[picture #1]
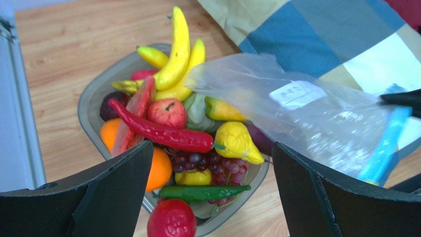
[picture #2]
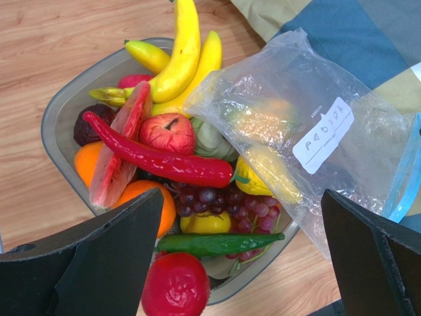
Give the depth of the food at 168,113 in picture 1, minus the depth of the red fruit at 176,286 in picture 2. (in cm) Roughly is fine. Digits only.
5
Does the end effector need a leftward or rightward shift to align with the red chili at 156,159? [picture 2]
left
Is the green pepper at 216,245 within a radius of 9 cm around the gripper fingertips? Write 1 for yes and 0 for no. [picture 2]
0
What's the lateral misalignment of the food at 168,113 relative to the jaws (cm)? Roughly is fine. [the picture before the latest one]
7 left
